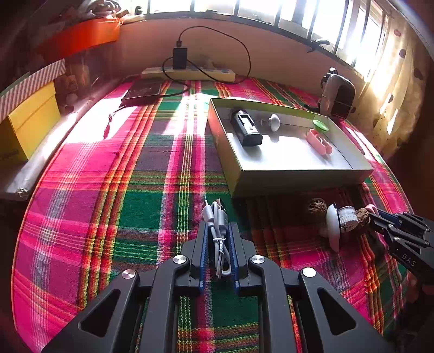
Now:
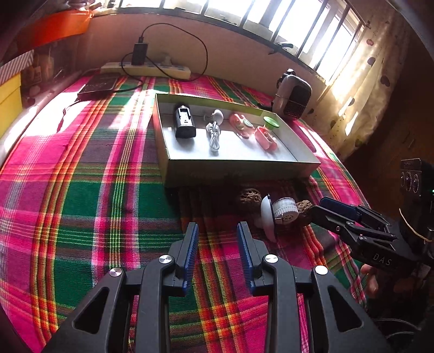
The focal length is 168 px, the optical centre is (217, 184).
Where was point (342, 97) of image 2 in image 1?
[382, 94]
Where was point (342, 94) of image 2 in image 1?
[381, 90]
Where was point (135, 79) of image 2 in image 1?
[180, 83]
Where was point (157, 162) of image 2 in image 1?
[221, 170]
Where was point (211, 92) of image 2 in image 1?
[259, 94]
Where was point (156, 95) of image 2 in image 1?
[211, 100]
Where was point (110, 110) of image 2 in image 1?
[161, 116]
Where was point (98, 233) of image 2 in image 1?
[163, 247]
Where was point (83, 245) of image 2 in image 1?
[145, 260]
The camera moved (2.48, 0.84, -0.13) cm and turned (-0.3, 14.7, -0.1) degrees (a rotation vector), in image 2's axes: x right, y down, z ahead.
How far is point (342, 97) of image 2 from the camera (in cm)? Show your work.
In image 1: (382, 94)
Lens distortion: too large to triangulate
Depth by eye ≈ 57.4 cm
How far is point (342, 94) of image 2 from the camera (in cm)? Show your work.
In image 1: (381, 90)
Lens distortion: too large to triangulate
Depth by eye ≈ 56.7 cm
